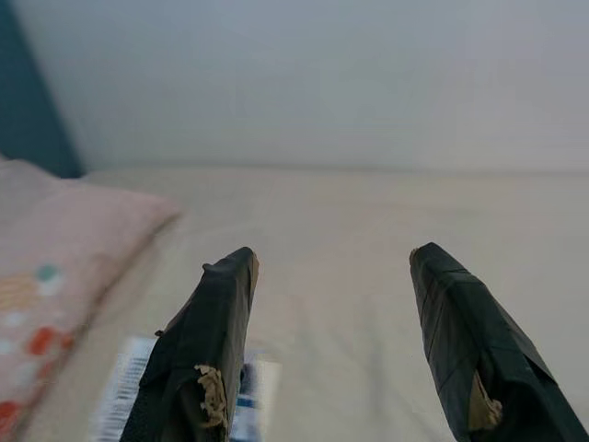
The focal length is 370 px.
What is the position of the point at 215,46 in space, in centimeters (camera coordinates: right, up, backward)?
(-17.1, 36.8, -80.9)

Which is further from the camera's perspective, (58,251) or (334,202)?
(334,202)

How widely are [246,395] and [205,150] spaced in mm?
632

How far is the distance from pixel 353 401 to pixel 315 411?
0.05 metres

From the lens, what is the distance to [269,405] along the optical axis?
1.472ft

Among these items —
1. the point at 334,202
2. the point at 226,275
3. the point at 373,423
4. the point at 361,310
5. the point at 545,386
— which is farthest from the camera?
the point at 334,202

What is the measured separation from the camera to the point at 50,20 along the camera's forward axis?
83.9 cm

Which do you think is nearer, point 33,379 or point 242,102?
point 33,379

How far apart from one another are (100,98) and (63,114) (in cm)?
12.5

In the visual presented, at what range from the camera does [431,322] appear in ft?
0.29

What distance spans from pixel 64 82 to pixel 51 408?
75.5 centimetres

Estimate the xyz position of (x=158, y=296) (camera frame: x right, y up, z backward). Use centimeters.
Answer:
(-22.1, -13.3, -60.3)

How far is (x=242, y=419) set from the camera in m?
0.43

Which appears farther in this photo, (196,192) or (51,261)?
(196,192)

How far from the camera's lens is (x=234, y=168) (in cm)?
92.8

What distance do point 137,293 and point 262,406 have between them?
0.971ft

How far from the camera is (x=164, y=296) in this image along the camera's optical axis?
1.976 ft

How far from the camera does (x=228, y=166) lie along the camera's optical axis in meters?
0.94

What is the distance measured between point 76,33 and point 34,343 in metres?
0.71

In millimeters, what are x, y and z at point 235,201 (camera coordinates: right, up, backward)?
(-130, 31, -817)

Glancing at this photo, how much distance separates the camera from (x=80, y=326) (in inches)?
20.97

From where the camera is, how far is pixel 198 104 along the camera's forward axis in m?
0.87

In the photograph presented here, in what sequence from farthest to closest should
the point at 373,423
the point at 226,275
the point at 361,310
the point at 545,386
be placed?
1. the point at 361,310
2. the point at 373,423
3. the point at 226,275
4. the point at 545,386
